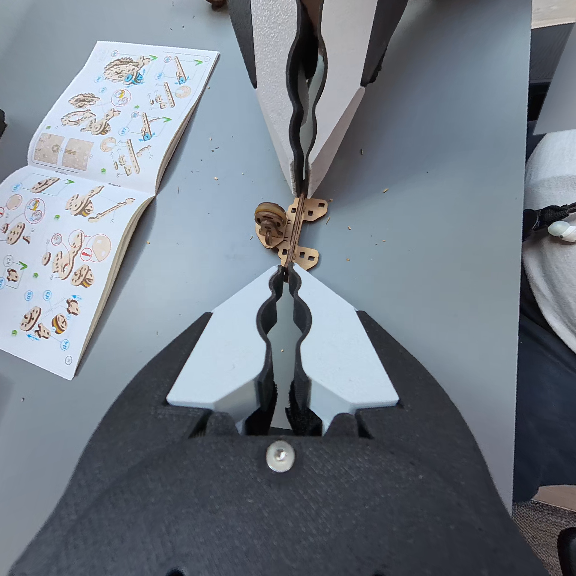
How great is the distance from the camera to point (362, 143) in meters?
0.186

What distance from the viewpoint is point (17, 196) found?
0.206m

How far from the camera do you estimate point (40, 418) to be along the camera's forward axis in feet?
0.561

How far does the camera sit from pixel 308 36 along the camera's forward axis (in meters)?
0.131

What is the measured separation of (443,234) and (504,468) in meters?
0.137

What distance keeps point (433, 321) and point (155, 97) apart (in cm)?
29.8

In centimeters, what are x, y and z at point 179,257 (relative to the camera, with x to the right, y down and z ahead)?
(-8.3, -2.4, 18.5)

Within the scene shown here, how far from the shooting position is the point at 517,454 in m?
0.222

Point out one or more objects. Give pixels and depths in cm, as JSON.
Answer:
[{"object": "smooth grey table", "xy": [421, 249], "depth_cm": 16.2}]

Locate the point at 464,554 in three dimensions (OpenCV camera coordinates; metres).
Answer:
(0.028, 0.042, 0.038)

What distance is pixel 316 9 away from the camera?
0.139 metres

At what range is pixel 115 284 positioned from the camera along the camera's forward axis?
0.615ft

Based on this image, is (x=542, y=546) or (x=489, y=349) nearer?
(x=489, y=349)

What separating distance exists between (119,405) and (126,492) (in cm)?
2.4

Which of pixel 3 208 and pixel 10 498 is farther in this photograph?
pixel 3 208

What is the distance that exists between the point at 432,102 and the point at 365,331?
0.204m

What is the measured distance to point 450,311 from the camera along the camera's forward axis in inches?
5.96
